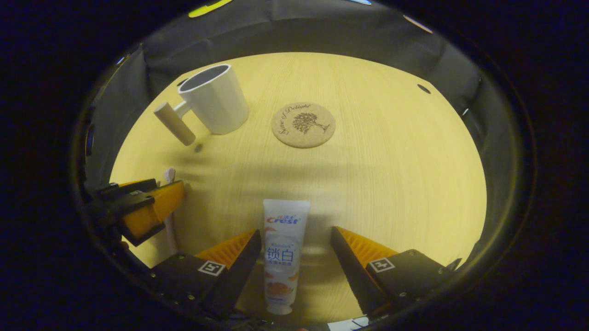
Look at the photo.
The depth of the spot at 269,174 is 6.1 inches.
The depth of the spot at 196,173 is 6.4 inches.
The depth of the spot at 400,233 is 4.7 inches.
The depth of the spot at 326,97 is 7.8 inches.
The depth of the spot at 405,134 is 6.5 inches.
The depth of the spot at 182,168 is 6.6 inches.
